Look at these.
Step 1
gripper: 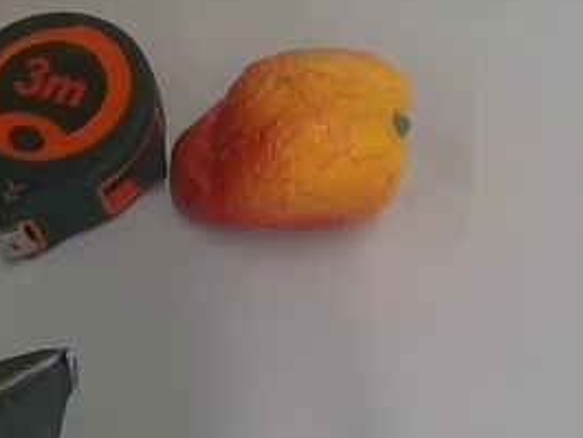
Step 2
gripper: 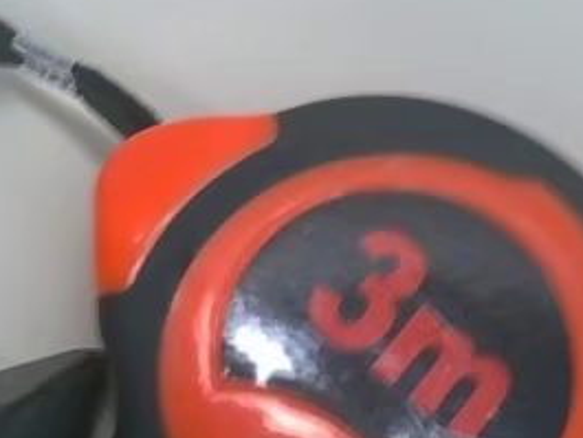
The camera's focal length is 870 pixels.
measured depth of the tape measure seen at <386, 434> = 78 mm
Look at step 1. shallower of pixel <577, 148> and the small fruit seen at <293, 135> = the small fruit seen at <293, 135>
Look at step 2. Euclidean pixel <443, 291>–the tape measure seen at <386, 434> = 15 mm
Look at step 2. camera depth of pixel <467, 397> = 80 mm
